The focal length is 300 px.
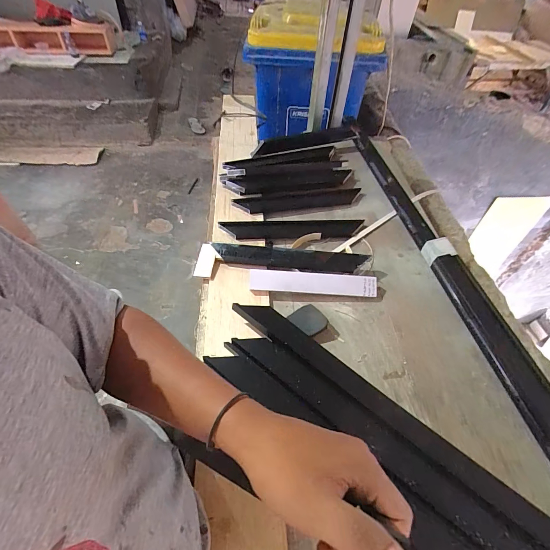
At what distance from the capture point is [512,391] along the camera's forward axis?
1.737ft

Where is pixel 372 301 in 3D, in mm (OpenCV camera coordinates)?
(215, 59, 669)

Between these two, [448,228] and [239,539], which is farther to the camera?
[448,228]

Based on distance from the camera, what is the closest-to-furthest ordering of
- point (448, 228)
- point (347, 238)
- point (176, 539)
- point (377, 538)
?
1. point (377, 538)
2. point (176, 539)
3. point (347, 238)
4. point (448, 228)

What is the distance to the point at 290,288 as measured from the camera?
0.656 metres

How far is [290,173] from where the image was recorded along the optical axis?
909mm

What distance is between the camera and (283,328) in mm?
582

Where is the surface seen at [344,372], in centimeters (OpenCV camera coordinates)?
(12.2, 17.2, 53.3)

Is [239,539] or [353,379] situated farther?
[353,379]

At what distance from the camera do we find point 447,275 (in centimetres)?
68.5

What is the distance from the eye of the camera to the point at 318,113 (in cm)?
125.8

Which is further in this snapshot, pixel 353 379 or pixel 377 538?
pixel 353 379

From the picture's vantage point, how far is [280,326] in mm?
581

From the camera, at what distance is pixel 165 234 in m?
1.917

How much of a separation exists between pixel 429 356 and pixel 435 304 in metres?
0.134

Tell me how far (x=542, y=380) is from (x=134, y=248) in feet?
6.117

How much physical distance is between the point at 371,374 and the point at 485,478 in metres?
0.209

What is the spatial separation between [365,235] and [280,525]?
63.5cm

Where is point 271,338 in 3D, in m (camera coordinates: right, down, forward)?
(-0.006, 0.117, 0.558)

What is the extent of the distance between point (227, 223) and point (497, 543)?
2.399 feet

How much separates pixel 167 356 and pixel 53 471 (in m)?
0.136

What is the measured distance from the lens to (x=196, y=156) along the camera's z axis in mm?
2567

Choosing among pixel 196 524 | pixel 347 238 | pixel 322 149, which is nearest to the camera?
pixel 196 524
